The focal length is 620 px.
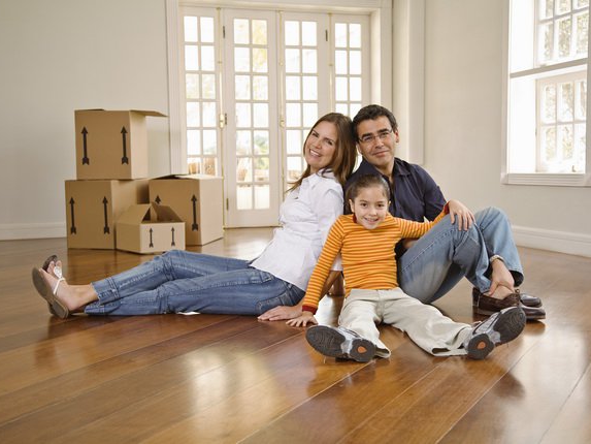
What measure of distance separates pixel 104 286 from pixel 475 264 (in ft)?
4.40

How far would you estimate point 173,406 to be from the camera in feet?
4.52

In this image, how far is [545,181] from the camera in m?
4.07

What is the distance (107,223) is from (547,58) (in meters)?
3.31

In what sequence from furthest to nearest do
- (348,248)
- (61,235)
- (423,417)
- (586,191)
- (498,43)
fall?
(61,235)
(498,43)
(586,191)
(348,248)
(423,417)

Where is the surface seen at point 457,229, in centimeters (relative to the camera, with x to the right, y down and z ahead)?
(53, 3, 203)

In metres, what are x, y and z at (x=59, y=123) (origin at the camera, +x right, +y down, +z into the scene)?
(-2.02, -0.84, 5.33)

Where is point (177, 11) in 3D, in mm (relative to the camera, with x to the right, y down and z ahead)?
(-1050, -1874, 5558)

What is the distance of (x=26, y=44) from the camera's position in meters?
5.23

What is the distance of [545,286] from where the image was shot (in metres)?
2.79

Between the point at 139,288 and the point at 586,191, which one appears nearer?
the point at 139,288

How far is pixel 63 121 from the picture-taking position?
5.34 meters

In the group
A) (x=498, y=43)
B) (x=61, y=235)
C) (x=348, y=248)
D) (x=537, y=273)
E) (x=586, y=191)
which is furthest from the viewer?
(x=61, y=235)

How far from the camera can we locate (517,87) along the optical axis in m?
4.38

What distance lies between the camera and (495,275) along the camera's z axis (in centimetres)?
212

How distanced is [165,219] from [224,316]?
2.35m

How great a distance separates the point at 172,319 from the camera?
2262 millimetres

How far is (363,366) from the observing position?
165 cm

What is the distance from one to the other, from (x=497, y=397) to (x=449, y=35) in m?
4.34

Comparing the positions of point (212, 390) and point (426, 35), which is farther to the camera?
point (426, 35)

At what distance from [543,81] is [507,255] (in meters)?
2.60

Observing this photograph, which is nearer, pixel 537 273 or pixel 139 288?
pixel 139 288

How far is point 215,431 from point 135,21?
490 cm
